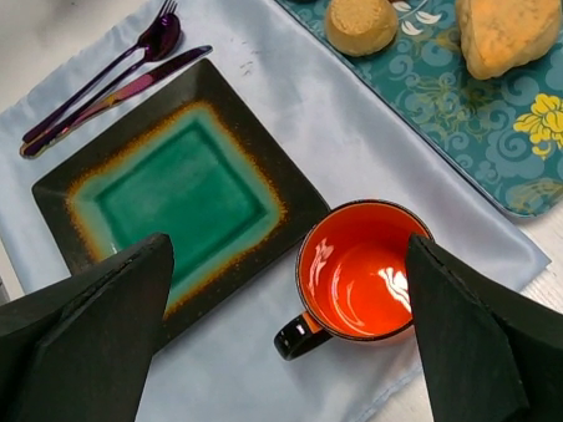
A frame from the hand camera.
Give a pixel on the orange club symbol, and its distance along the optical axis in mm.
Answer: Not in this picture.
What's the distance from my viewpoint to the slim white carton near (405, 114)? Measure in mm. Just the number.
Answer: Not in the image.
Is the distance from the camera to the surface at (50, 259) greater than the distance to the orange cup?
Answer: Yes.
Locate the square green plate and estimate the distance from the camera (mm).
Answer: (178, 184), 445 millimeters
